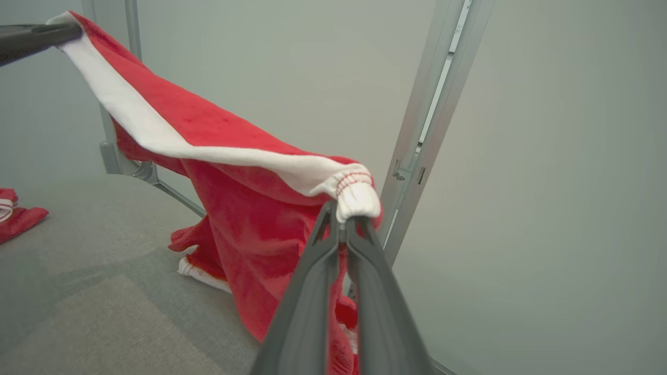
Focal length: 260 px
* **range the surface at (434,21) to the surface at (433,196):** 28.3 centimeters
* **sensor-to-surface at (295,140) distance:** 59.3 centimeters
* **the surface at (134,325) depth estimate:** 25.3 centimeters
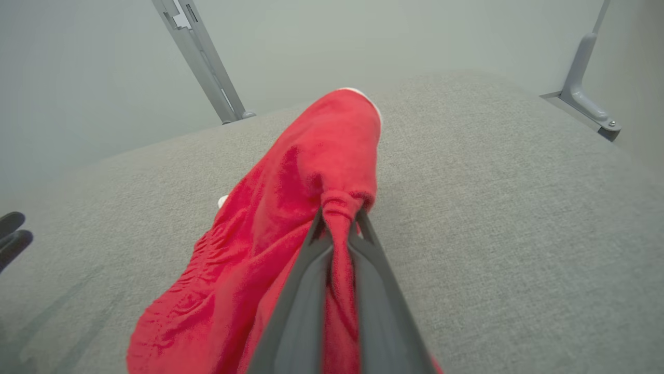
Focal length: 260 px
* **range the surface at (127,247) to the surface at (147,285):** 5.7 centimeters
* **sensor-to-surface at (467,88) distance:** 32.5 centimeters
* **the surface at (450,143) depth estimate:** 24.9 centimeters
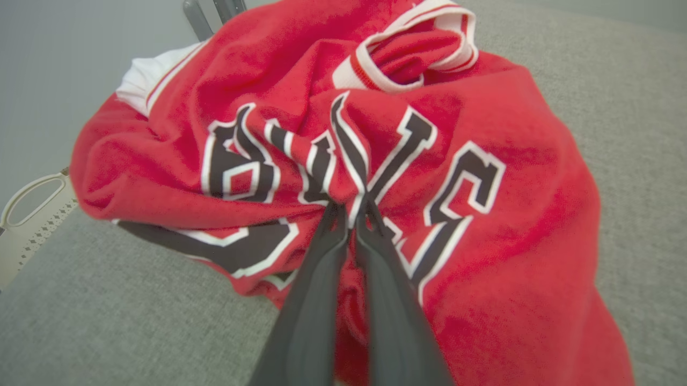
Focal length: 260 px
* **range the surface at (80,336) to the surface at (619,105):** 32.1 centimeters
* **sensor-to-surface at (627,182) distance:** 12.3 centimeters
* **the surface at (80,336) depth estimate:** 11.4 centimeters
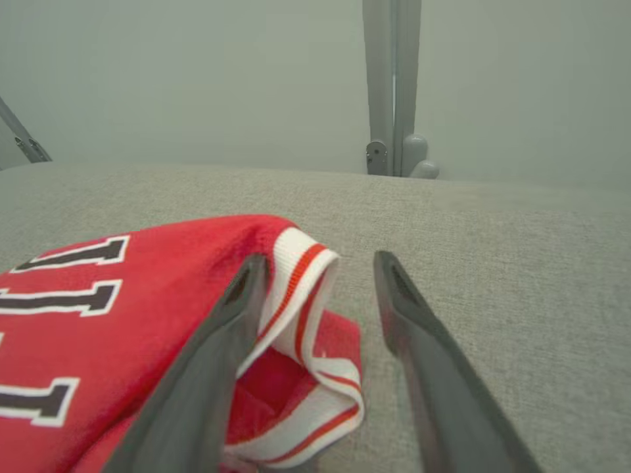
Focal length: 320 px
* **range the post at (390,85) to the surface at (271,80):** 19.1 centimeters
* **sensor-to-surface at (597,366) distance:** 13.5 centimeters
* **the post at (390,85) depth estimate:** 47.5 centimeters
